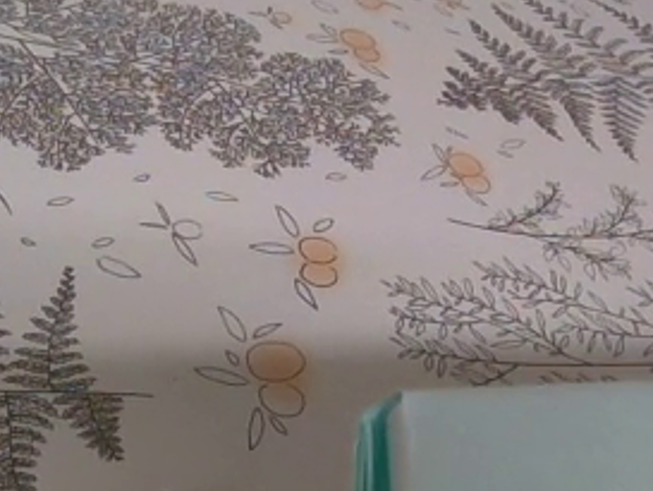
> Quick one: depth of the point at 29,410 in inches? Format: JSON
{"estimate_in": 7.1}
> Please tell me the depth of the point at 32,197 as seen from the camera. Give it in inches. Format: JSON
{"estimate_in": 8.7}
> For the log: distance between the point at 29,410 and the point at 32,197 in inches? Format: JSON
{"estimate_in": 2.3}
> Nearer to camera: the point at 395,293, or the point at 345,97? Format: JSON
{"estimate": "point at 395,293"}
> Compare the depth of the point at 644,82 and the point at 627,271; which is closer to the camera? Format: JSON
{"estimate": "point at 627,271"}
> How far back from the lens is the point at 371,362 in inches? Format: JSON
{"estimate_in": 8.3}
